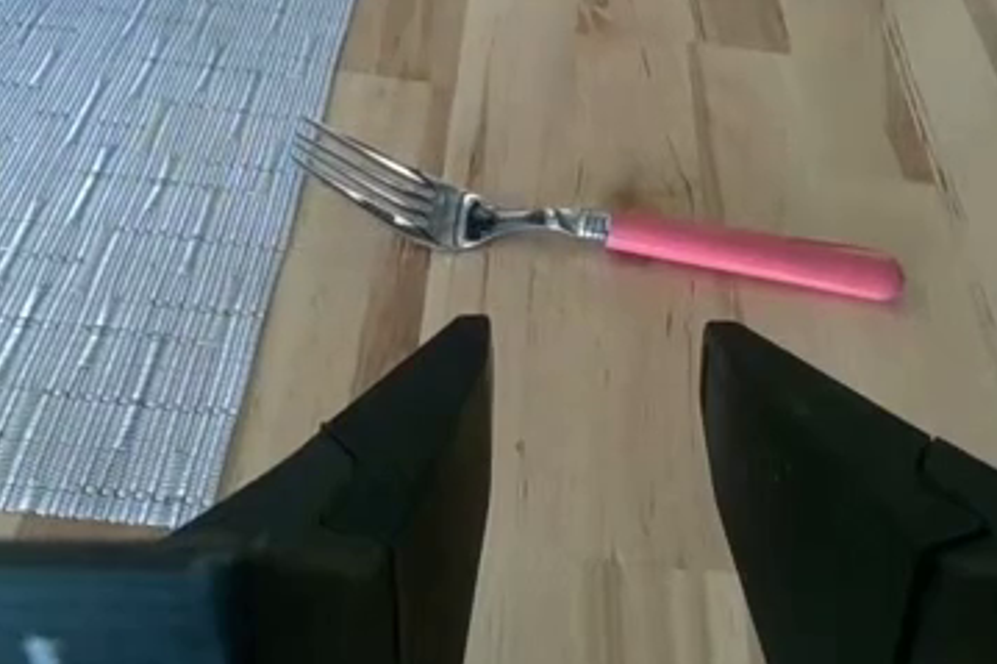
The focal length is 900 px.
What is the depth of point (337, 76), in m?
0.33
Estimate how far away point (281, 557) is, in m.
0.04
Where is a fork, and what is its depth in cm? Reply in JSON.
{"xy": [595, 231], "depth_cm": 28.6}
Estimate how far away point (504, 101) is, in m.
0.33
